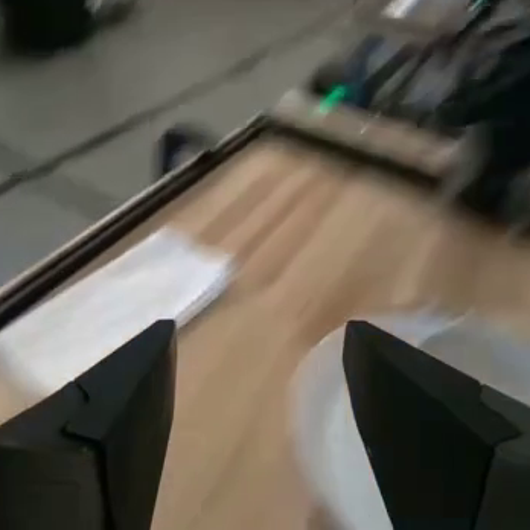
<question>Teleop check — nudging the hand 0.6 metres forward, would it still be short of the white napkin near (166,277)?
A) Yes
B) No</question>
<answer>B</answer>
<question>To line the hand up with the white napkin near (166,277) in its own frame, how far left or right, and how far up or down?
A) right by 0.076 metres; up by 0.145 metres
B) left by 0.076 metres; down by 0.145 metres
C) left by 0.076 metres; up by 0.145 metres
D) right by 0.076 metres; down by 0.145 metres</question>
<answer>B</answer>
